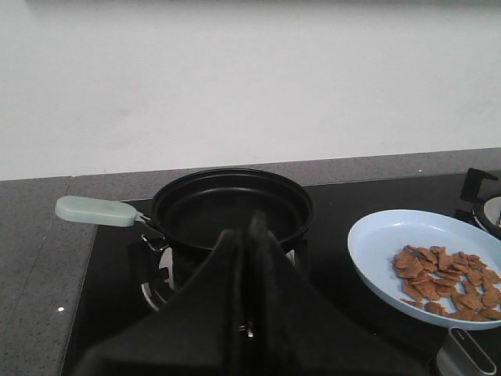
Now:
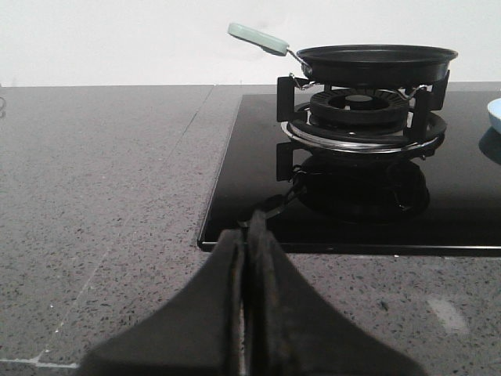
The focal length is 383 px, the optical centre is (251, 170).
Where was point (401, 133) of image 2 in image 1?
hidden
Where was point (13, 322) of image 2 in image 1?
out of view
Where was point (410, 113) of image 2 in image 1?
hidden
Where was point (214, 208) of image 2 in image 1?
out of view
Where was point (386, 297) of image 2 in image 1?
out of view
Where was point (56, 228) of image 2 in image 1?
out of view
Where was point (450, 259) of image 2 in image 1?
out of view
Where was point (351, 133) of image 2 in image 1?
hidden
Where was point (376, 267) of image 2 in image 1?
out of view
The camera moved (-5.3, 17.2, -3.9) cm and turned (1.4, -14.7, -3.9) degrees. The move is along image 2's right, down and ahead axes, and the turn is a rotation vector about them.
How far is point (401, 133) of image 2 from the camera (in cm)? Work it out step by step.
In image 1: hidden, so can't triangulate
Depth by eye ≈ 39.6 cm
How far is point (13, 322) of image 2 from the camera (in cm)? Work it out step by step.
In image 1: out of view, so can't triangulate
Depth by eye ≈ 20.0 cm
